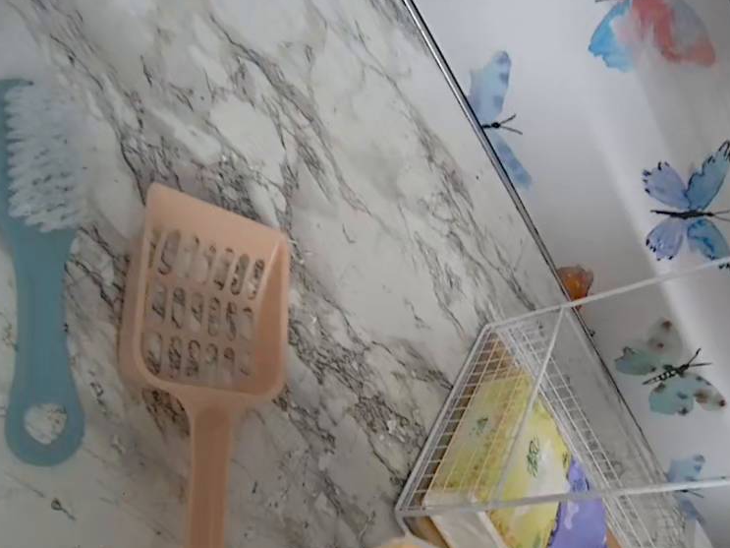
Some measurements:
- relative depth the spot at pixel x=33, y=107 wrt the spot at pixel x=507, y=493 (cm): -10
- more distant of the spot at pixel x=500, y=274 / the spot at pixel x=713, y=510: spot at pixel x=713, y=510
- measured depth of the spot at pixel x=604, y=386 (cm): 73
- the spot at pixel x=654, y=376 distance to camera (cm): 77
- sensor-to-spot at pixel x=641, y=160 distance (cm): 63
